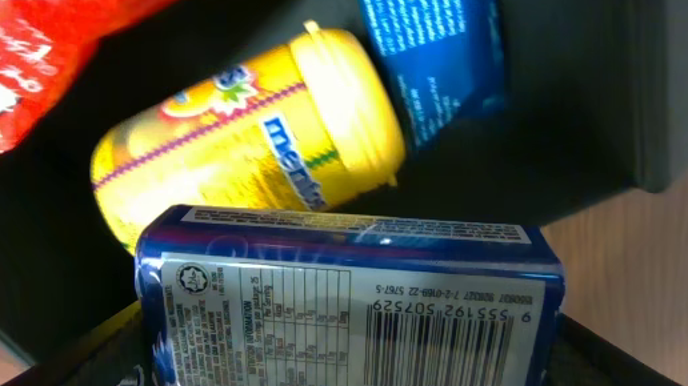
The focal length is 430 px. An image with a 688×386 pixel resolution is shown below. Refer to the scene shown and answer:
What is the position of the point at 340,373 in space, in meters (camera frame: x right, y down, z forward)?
(-0.001, 0.033, 0.081)

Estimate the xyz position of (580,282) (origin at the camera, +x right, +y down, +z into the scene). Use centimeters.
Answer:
(13.9, 5.3, 25.9)

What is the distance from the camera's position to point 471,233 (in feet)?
0.263

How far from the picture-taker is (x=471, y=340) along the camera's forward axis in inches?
2.98

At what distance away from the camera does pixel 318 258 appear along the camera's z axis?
0.243ft

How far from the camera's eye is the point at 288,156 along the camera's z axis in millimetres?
122

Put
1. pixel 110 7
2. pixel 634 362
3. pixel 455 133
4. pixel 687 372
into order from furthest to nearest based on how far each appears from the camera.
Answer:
pixel 687 372 > pixel 455 133 > pixel 110 7 > pixel 634 362

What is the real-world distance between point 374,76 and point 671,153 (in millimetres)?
83

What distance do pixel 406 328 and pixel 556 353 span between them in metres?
0.025

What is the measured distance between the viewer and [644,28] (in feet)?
0.324

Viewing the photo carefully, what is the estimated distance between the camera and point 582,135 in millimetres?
134

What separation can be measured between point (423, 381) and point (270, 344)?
0.029 m

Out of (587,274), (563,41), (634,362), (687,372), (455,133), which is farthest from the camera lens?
(687,372)

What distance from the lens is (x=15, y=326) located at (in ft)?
0.371

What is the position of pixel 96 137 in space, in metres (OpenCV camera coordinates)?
(-0.099, -0.022, 0.169)

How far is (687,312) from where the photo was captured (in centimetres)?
29.0

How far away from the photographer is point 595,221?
238 millimetres

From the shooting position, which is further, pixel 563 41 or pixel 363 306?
pixel 563 41

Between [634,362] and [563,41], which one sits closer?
[634,362]

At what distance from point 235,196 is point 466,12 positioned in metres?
0.089

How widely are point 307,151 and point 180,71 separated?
0.074m

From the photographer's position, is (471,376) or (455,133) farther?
(455,133)

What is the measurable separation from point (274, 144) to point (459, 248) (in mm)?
64
